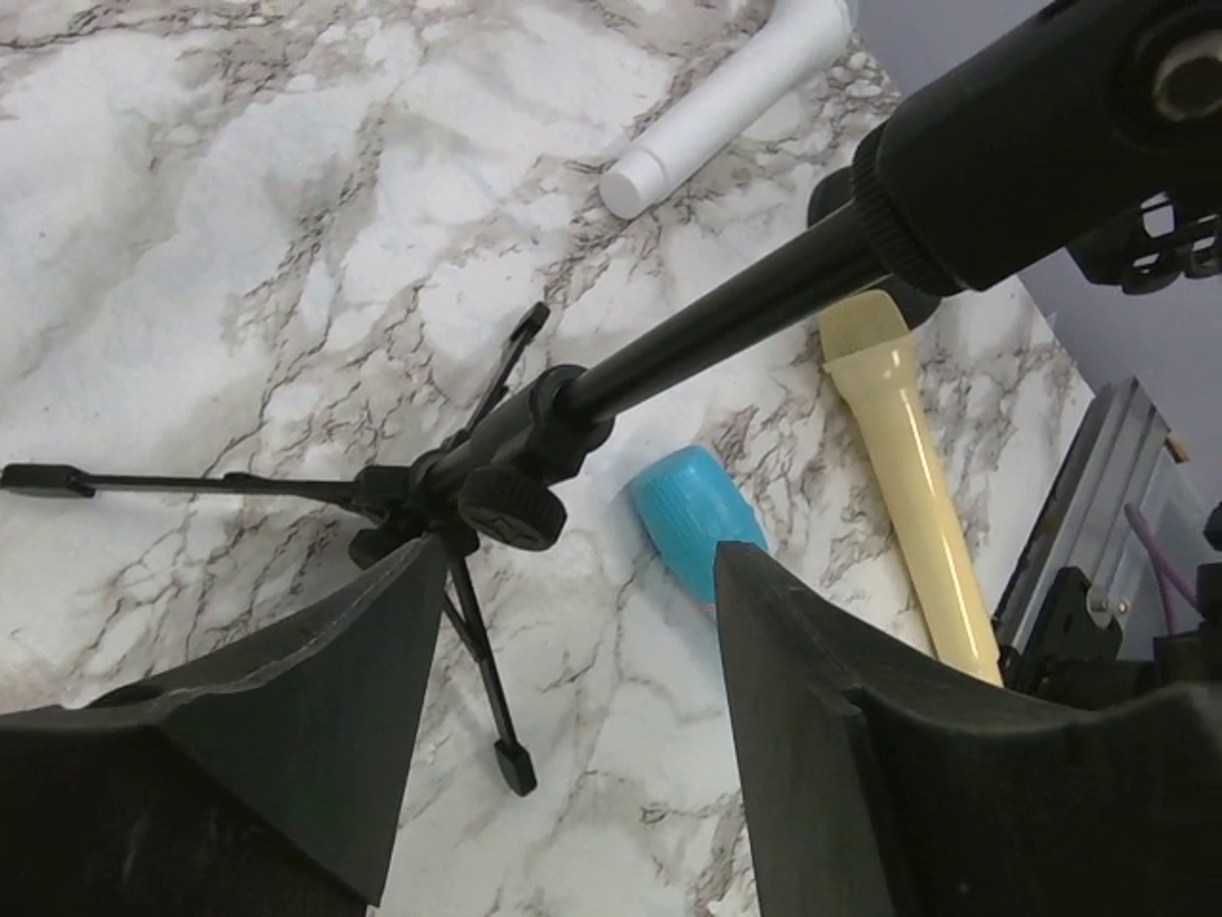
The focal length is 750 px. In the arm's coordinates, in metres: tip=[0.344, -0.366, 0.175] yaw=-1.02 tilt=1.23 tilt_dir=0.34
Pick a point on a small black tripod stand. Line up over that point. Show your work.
Small black tripod stand: pixel (379, 491)
Going straight down, the gripper lands at: (386, 624)
Offset right in the picture ≈ -0.021 m
Offset up in the picture ≈ 0.032 m
Picture right, in the arm's axes = (cos(yaw), sin(yaw)) = (cos(-1.02), sin(-1.02)) = (0.523, -0.852)
Picture up, in the arm's axes = (-sin(yaw), cos(yaw)) = (0.852, 0.523)
Move = offset right · picture right + offset up · picture up = -0.021 · (0.523, -0.852) + 0.032 · (0.852, 0.523) = (0.016, 0.035) m
Goal = tip + move = (0.344, -0.366) + (0.016, 0.035) = (0.360, -0.331) m
Distance to move = √(0.016² + 0.035²) = 0.038 m
Lined up to begin with (within 0.02 m)? 0.038 ≥ 0.02, so no
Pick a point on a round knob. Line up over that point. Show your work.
Round knob: pixel (506, 505)
Going straight down, the gripper lands at: (386, 624)
Offset right in the picture ≈ -0.016 m, after correcting for the viewing angle (in raw pixels, the point is right of the landing spot)
Offset up in the picture ≈ 0.010 m
Picture right, in the arm's axes = (cos(yaw), sin(yaw)) = (cos(-1.02), sin(-1.02)) = (0.523, -0.852)
Picture up, in the arm's axes = (-sin(yaw), cos(yaw)) = (0.852, 0.523)
Move = offset right · picture right + offset up · picture up = -0.016 · (0.523, -0.852) + 0.010 · (0.852, 0.523) = (0.000, 0.019) m
Goal = tip + move = (0.344, -0.366) + (0.000, 0.019) = (0.344, -0.347) m
Distance to move = √(0.000² + 0.019²) = 0.019 m
Lined up to begin with (within 0.02 m)? 0.019 < 0.02, so yes
